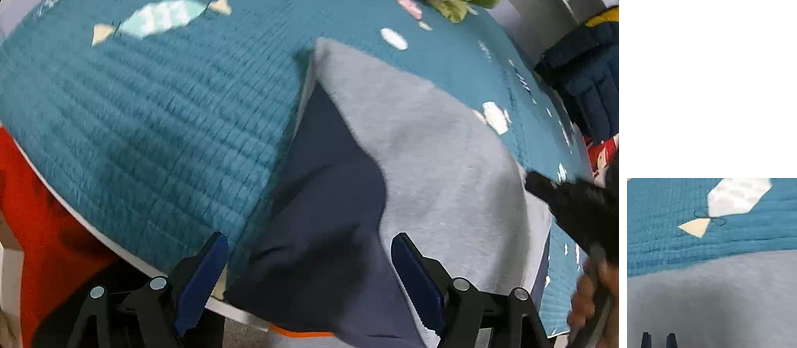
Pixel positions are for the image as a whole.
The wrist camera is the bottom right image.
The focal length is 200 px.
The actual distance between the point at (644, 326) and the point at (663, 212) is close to 0.153 metres.
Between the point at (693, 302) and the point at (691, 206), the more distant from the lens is the point at (691, 206).
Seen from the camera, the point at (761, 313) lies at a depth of 0.154 metres.
